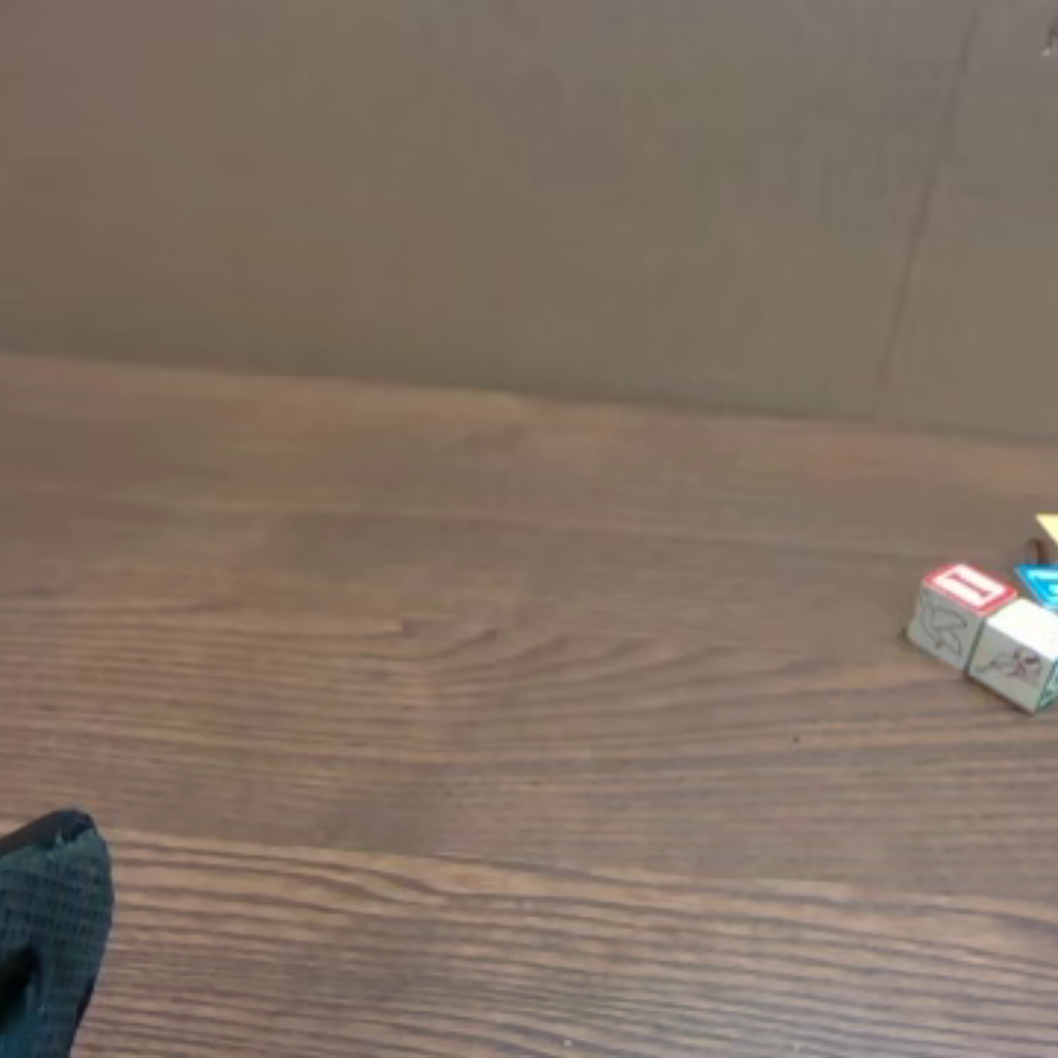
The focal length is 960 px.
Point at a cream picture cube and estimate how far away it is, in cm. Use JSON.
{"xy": [1033, 648], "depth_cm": 37.1}
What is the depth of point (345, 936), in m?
0.27
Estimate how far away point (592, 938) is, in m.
0.28
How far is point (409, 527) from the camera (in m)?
0.47
